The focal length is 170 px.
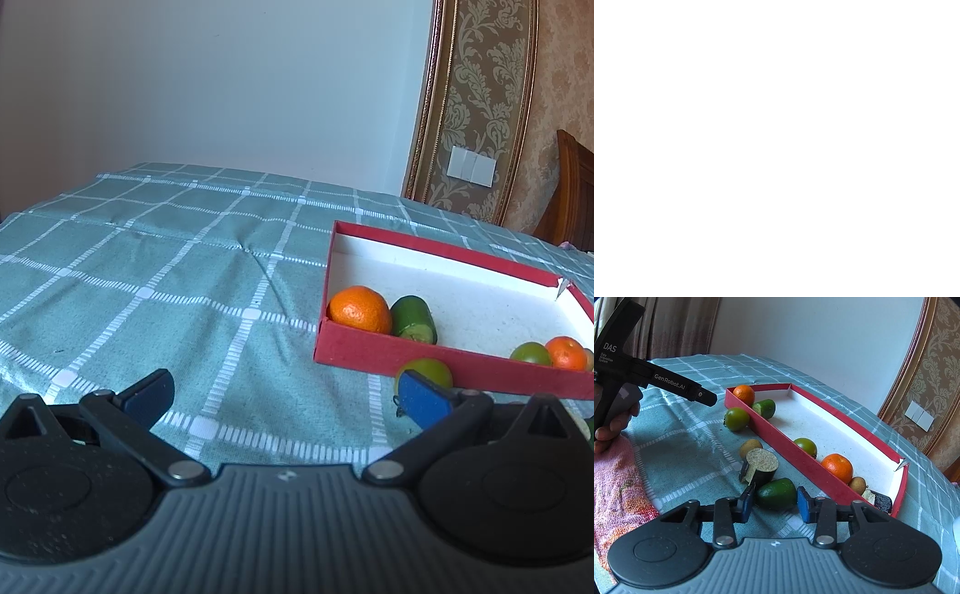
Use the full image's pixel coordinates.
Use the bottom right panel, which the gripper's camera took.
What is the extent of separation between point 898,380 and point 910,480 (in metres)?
0.57

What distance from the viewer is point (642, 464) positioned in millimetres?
149

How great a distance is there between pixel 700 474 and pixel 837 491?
0.15 m

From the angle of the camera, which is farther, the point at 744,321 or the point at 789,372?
the point at 744,321

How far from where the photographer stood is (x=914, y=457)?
408 millimetres

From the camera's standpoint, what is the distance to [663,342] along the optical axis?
2.383 feet

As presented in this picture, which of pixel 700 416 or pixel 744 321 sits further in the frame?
pixel 744 321

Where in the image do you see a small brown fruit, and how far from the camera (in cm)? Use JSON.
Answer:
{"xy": [858, 484], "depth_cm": 19.2}

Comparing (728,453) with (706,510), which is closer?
(706,510)

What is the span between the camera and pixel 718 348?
3.406 ft

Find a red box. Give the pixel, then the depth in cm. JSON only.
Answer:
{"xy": [784, 443], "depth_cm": 21.4}

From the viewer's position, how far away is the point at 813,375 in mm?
873

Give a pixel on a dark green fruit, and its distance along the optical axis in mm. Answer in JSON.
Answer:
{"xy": [777, 496], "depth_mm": 149}

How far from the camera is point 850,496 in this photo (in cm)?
17.1

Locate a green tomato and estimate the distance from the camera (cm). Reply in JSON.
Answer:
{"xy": [806, 446], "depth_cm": 21.1}

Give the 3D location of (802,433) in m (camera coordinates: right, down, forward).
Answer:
(0.046, -0.027, 0.289)

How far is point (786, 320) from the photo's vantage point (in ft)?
2.59

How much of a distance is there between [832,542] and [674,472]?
0.543ft

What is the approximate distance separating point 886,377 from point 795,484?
815 mm

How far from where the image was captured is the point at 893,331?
538 millimetres

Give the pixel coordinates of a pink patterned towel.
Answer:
(617,486)

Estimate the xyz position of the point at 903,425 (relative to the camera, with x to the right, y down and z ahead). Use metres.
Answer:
(0.657, -0.125, 0.692)
